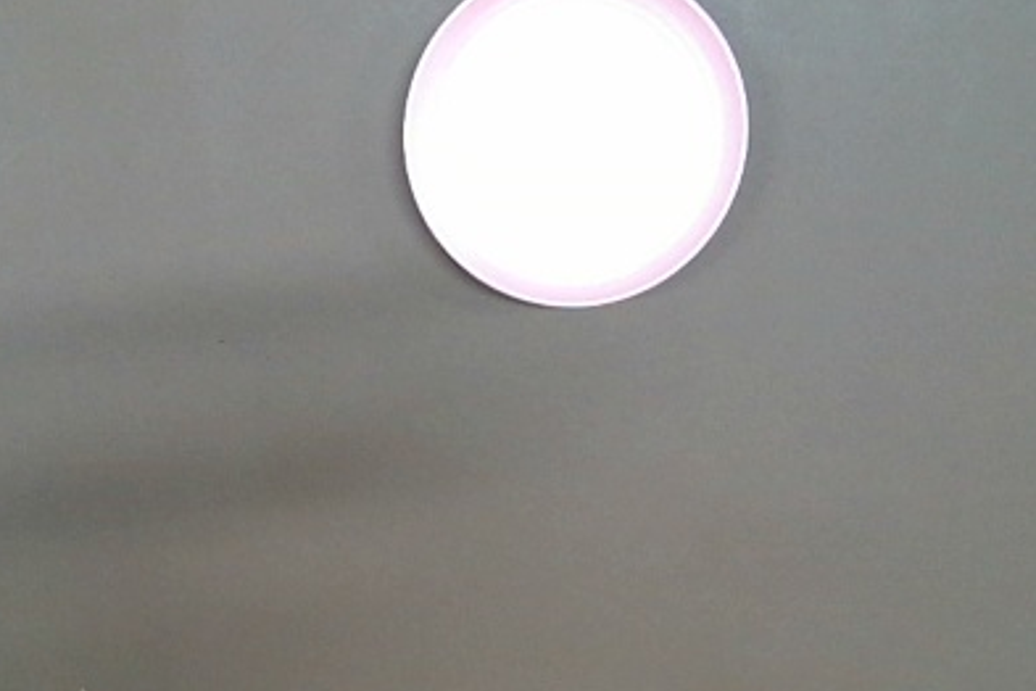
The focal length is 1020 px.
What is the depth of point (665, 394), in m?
0.635
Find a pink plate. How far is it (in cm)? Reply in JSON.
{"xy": [578, 96], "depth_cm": 58.8}
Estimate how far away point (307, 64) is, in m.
0.597
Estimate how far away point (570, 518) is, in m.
0.654
